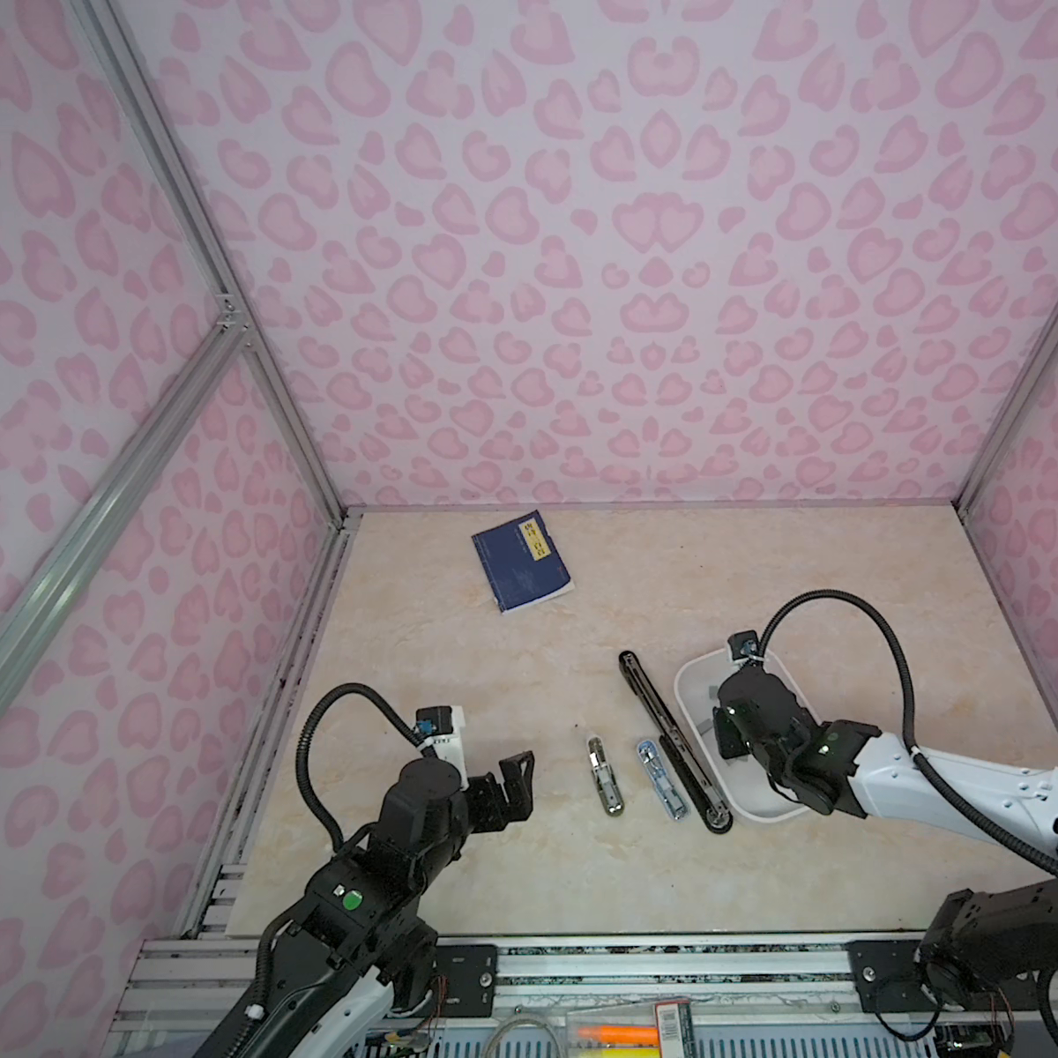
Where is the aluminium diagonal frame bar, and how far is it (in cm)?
(59, 576), 63.1 cm
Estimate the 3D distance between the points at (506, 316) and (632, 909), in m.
0.833
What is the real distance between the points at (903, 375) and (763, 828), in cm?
72.9
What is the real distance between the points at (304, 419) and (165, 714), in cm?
51.6
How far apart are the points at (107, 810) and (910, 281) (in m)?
1.226
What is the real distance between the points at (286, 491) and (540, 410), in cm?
45.4
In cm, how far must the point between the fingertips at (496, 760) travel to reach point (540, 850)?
14.0
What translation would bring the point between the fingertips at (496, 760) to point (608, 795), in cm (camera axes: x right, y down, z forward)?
13.7, 6.7, 6.8
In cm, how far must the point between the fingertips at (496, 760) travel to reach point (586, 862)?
17.8
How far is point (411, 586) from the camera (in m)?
1.127
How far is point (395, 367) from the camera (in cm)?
104.5
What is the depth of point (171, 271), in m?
0.836
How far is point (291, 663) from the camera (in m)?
1.068
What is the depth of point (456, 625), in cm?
107.2
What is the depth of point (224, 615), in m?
0.954
